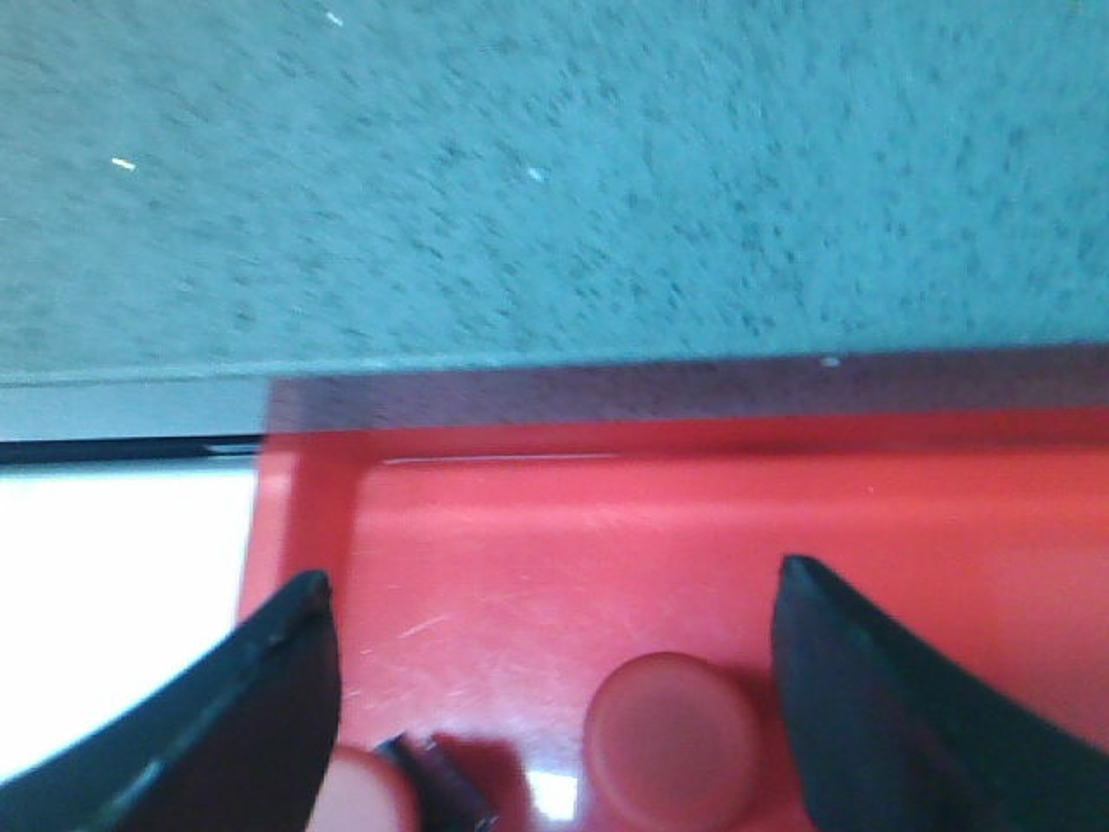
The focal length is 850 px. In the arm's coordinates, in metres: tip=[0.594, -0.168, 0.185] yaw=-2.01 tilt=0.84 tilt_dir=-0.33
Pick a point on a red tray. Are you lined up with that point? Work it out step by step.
Red tray: at (506, 562)
Spot straight below the gripper: (618, 707)
Error right in the image ≈ -0.039 m
Error up in the image ≈ 0.054 m
Image right, in the arm's axes = (cos(yaw), sin(yaw)) = (cos(-2.01), sin(-2.01)) = (-0.425, -0.905)
Image up, in the arm's axes = (-sin(yaw), cos(yaw)) = (0.905, -0.425)
Move = error right × image right + error up × image up = -0.039 × (-0.425, -0.905) + 0.054 × (0.905, -0.425) = (0.065, 0.012) m
Goal = tip + move = (0.594, -0.168) + (0.065, 0.012) = (0.659, -0.156) m
Distance to move = √(0.065² + 0.012²) = 0.066 m
Lined up (within 0.02 m)? 0.066 ≥ 0.02, so no
